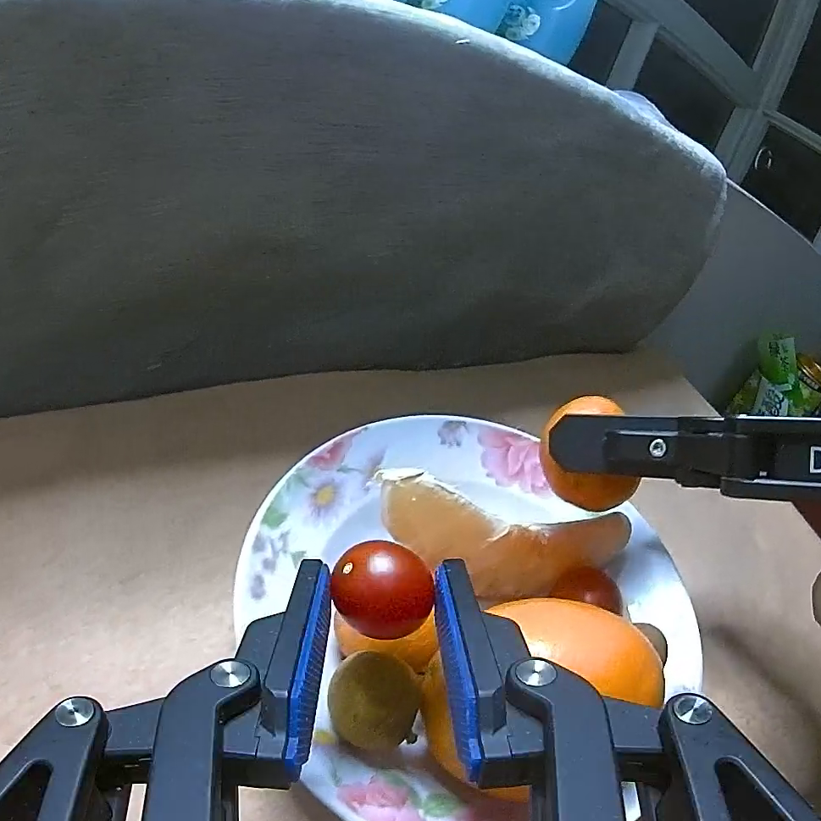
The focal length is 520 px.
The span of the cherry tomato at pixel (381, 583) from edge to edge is 24 millimetres.
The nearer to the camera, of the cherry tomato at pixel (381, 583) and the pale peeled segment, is the cherry tomato.
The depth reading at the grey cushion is 174 millimetres.
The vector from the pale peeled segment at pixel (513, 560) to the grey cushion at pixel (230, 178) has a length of 178 millimetres.
